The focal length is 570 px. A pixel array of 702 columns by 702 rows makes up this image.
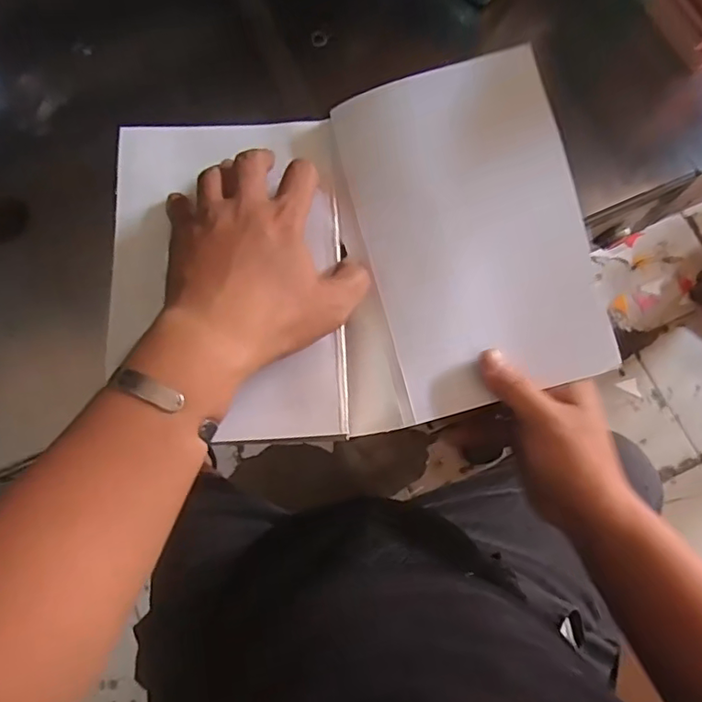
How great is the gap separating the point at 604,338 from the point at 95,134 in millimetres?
415

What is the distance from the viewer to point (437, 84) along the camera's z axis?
1.257 ft

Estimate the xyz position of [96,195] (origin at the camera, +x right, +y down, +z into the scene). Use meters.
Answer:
(-0.197, -0.121, 0.437)

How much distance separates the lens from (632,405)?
1.164 metres

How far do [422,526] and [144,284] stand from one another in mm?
254

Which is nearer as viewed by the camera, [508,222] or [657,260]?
[508,222]

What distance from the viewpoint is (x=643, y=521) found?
1.136 feet

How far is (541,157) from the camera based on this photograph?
380mm

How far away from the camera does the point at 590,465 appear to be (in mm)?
348

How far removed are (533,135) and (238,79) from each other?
0.247 metres

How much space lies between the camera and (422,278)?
15.32 inches

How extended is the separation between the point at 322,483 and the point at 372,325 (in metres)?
0.864

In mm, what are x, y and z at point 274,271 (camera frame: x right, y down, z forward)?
(-44, -46, 325)

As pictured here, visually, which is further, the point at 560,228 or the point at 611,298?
the point at 611,298

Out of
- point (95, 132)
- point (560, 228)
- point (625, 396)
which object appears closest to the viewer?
point (560, 228)

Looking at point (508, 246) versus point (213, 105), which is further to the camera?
point (213, 105)

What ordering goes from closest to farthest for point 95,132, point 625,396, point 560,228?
1. point 560,228
2. point 95,132
3. point 625,396

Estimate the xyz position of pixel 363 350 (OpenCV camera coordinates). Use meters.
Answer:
(0.009, 0.000, 0.394)

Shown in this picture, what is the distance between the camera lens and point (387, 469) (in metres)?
1.164

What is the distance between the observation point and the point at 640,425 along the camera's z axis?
1159 millimetres

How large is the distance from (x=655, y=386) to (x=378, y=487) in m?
0.618

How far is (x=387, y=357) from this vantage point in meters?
0.378

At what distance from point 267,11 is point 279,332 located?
0.320 m
